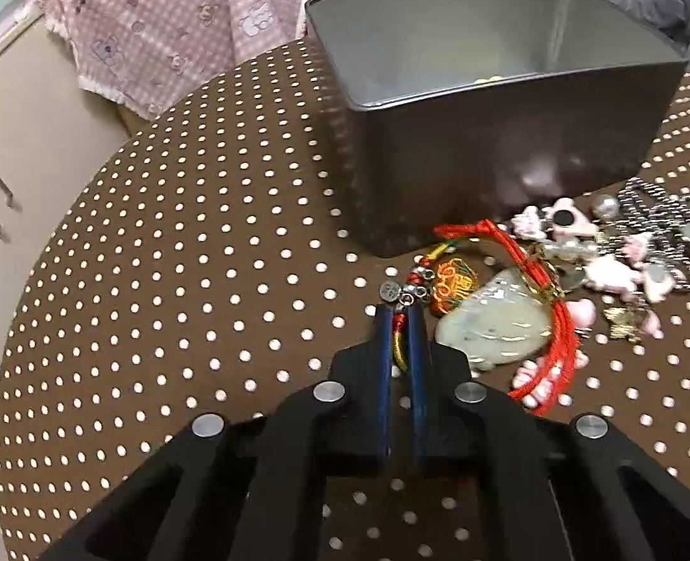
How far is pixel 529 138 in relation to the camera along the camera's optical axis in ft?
0.356

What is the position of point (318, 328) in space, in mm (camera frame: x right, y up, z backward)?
(-9, -17, -135)

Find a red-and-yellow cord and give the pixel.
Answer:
(399, 343)

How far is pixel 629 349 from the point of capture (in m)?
0.110

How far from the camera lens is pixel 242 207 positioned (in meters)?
0.168

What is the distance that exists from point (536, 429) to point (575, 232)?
0.094 m

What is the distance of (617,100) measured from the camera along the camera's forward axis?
101 mm

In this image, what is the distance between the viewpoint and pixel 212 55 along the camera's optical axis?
734mm

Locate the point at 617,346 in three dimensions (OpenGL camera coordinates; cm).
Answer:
(9.4, -2.7, -11.2)

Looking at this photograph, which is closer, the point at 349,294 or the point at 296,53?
the point at 349,294

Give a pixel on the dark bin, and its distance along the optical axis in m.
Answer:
(499, 158), 0.114 m

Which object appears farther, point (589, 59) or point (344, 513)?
point (589, 59)

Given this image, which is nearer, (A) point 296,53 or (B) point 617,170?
(B) point 617,170

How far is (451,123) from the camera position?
98 millimetres

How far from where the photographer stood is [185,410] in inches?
4.93

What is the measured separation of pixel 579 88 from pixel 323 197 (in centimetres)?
11.0

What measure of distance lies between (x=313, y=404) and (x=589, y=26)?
0.666 feet

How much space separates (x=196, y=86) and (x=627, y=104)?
91.3cm

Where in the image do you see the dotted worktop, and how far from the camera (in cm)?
(177,272), 15.7 cm

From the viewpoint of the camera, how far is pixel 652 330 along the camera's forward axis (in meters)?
0.104
